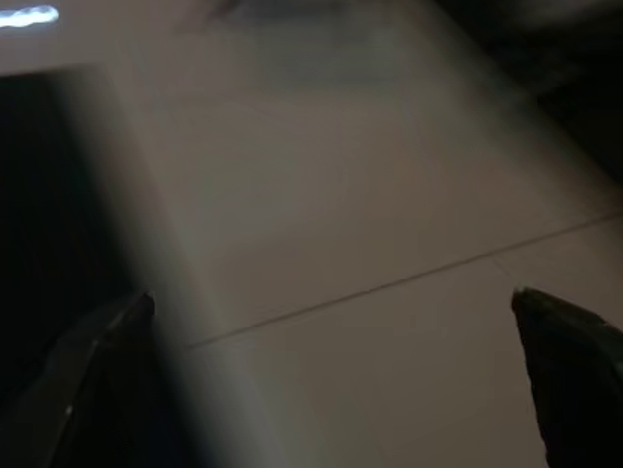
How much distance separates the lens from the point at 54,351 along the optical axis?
0.08 meters

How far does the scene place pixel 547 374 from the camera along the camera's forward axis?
0.09 metres

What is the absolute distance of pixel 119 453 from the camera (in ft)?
0.28

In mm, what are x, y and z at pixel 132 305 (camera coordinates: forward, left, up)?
(98, 29, -11)

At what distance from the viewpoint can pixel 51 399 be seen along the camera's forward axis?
74 mm

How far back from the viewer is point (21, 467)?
0.216 feet

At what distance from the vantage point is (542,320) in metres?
0.10

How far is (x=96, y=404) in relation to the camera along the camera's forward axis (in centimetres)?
8.0

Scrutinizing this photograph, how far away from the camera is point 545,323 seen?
3.72 inches

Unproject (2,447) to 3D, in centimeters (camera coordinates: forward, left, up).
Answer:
(6.8, 3.5, -2.4)

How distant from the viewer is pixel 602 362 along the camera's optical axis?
80mm
